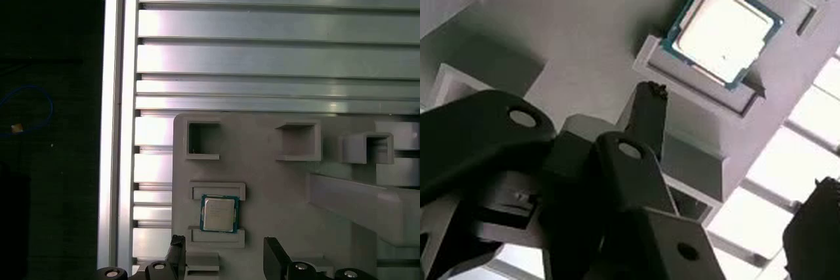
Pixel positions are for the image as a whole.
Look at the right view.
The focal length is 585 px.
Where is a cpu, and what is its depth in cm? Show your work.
Position in the image: (725, 30)
Endpoints: (683, 7), (756, 58)
Apparent size = sqrt((756 - 683)^2 + (58 - 7)^2) = 89 px
True size ≈ 3.6 cm
Distance = focal length * true size / apparent size = 585 * 3.6 / 89 = 23.7 cm
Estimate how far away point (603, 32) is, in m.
0.25
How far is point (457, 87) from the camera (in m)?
0.24
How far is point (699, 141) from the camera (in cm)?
28.1
